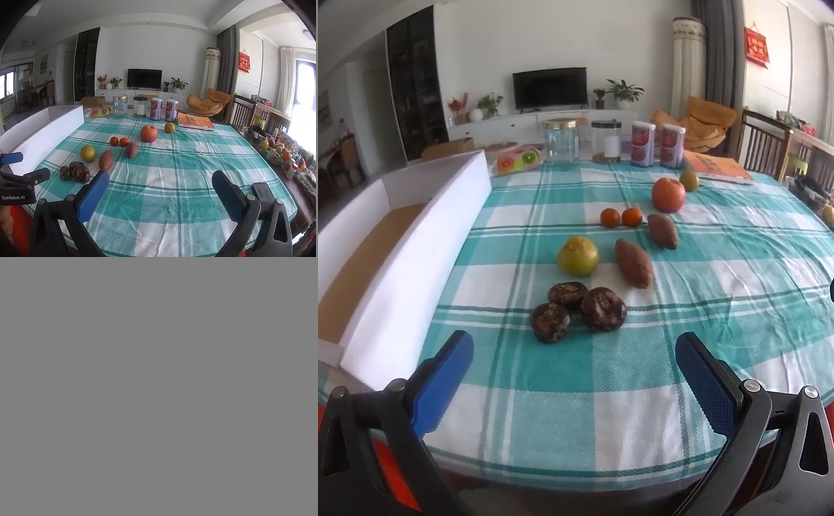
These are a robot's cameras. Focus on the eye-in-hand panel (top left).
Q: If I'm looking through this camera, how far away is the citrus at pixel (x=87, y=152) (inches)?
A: It's 12.1 inches away.
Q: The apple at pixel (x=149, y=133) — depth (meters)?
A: Around 0.447 meters.
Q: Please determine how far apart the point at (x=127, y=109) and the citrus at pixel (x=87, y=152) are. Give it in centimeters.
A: Approximately 45.1 centimeters.
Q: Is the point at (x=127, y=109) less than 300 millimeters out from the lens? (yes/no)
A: no
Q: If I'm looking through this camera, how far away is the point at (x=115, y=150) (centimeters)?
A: The camera is 39.1 centimeters from the point at (x=115, y=150).
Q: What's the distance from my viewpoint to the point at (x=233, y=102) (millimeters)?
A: 2084 millimeters from the camera.
